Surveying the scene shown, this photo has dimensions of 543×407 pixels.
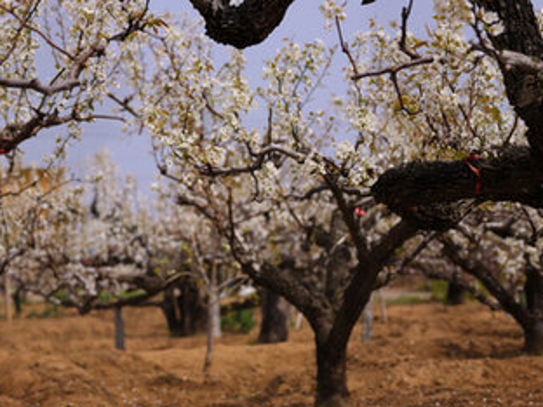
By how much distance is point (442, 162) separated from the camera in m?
7.56

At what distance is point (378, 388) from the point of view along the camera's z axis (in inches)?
620

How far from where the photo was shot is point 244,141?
11210mm

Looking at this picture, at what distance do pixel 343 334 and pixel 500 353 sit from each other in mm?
6885

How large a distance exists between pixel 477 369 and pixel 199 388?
12.2 feet

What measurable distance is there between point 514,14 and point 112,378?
12.5 metres

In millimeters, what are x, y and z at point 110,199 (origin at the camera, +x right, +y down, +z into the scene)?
(-4060, -120, 34463)

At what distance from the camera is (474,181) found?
7.36 meters

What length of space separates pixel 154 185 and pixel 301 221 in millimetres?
2354

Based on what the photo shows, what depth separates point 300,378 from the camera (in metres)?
17.5

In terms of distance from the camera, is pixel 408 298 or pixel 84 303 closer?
pixel 84 303

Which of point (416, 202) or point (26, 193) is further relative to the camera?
point (26, 193)

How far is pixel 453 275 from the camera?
1787cm

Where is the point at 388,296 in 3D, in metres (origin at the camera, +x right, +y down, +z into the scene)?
(3.80, 3.03, 41.07)

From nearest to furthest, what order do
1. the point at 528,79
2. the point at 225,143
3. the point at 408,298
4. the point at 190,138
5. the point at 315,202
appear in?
the point at 528,79 < the point at 190,138 < the point at 225,143 < the point at 315,202 < the point at 408,298

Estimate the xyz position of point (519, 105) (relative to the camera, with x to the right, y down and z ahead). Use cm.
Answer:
(120, -48, 608)

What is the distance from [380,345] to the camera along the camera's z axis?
21.1 m

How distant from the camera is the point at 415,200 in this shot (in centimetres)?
782

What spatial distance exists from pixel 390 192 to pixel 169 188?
6.90 meters

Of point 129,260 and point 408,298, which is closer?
point 129,260

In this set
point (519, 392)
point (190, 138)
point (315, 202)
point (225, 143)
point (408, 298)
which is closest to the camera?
point (190, 138)

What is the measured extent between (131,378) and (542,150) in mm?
12495

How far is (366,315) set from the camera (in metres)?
21.9
